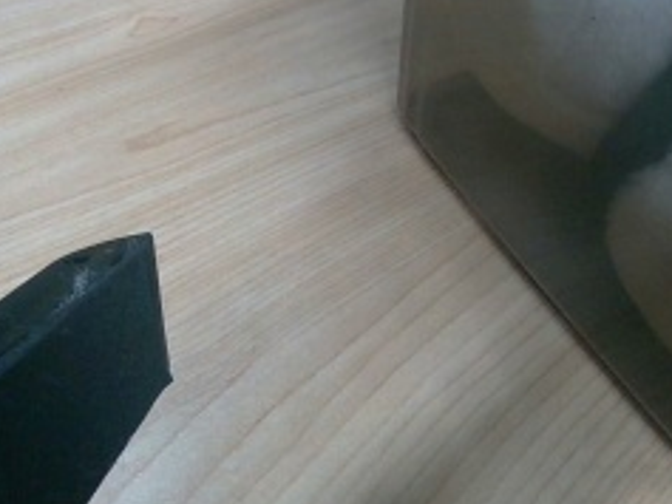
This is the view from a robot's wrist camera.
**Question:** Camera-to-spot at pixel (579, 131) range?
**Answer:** approximately 14.9 cm

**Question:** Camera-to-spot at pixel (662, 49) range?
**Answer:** approximately 12.0 cm

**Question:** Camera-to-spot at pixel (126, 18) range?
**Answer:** approximately 26.2 cm

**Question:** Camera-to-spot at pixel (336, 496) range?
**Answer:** approximately 15.8 cm

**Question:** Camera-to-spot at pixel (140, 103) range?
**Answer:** approximately 23.3 cm

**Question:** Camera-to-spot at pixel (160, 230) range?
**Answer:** approximately 20.1 cm

